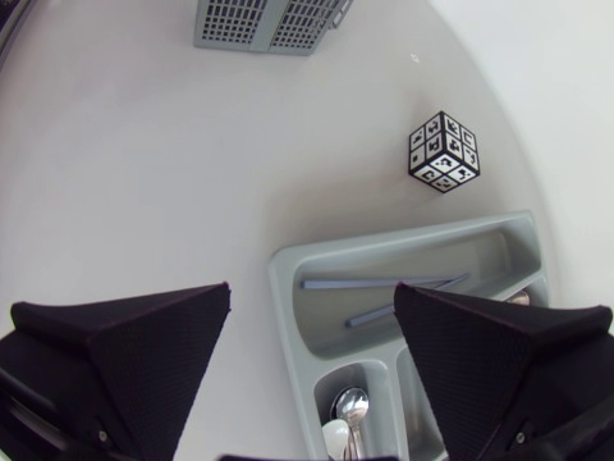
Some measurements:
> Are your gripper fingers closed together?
No, they are spread apart.
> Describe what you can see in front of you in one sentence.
Two dark gripper fingers reach over a white surface with a grey compartment tray holding chopsticks and spoons, a black and white patterned cube, and part of a grey slotted plastic container at the top.
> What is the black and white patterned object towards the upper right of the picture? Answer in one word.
Cube
> Tell me whether pixel (462, 100) is closer to the camera than pixel (202, 178). Reply YES or NO.
NO.
> Quick check: how far is pixel (317, 287) from the tray at pixel (285, 275)? Answer in inches. Number only.
1.7
> Give the depth of pixel (470, 374) relative to the camera. Answer in inches. Number only.
2.5
> I'd like the distance from the camera to the tray at pixel (285, 275). Answer in inches. Number only.
7.6
